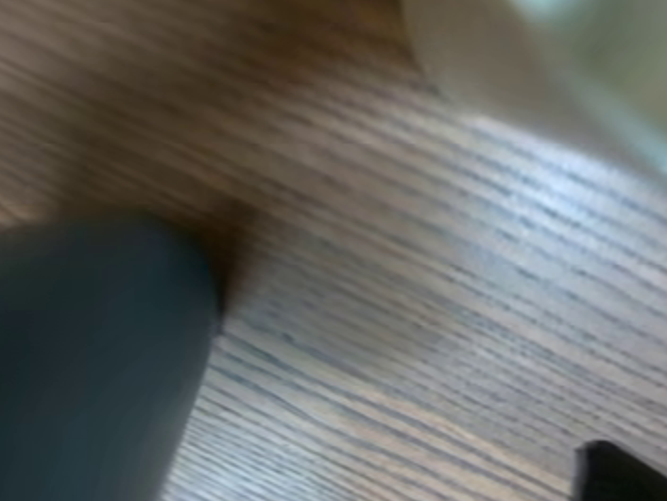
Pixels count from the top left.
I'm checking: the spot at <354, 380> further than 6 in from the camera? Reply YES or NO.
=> YES
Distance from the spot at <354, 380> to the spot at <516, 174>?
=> 3.6 in
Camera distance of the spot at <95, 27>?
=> 8.1 in
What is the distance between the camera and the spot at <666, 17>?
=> 7.5 in
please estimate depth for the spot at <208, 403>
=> 9.0 in
